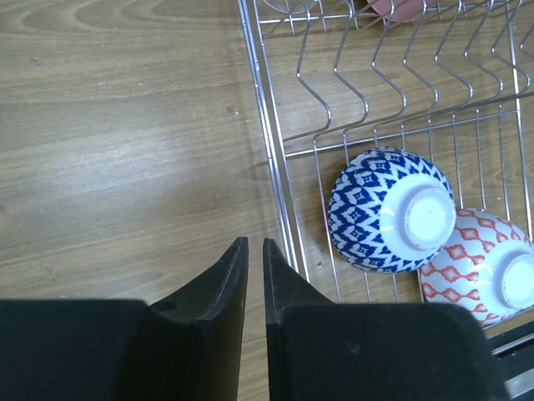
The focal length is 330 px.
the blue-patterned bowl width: 98mm
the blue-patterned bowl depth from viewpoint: 247mm
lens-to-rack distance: 340mm
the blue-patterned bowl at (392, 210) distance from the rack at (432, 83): 179mm
